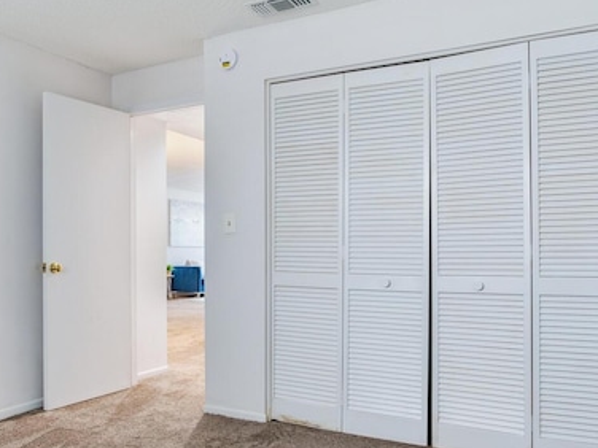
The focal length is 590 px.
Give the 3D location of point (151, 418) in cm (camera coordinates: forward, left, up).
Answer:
(335, 87, -115)

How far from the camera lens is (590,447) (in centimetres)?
277

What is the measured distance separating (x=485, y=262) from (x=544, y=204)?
37 centimetres

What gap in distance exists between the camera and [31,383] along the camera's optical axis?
352 centimetres

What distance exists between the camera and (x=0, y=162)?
337 centimetres

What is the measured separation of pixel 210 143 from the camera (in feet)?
11.8

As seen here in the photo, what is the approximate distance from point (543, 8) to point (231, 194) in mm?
1820

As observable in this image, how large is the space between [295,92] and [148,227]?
1.71 meters

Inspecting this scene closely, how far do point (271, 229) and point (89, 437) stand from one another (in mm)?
1529

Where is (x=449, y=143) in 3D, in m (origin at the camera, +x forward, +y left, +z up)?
(3.09, -0.73, 0.40)

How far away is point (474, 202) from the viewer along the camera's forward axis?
303 centimetres

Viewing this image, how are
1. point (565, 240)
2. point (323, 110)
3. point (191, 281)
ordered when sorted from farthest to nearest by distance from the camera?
point (191, 281) > point (323, 110) > point (565, 240)

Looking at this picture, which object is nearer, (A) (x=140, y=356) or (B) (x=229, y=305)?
(B) (x=229, y=305)

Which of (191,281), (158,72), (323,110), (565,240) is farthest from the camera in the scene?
(191,281)

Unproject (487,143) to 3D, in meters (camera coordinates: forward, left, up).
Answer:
(3.01, -0.89, 0.38)

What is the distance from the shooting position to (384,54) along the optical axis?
10.5 ft

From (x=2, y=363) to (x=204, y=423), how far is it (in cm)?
127

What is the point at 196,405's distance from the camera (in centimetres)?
367

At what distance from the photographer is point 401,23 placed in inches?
125

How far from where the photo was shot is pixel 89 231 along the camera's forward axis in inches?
150

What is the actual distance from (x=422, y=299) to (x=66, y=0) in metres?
2.40

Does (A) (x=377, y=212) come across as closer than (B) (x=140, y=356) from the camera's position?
Yes

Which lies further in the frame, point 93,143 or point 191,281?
point 191,281
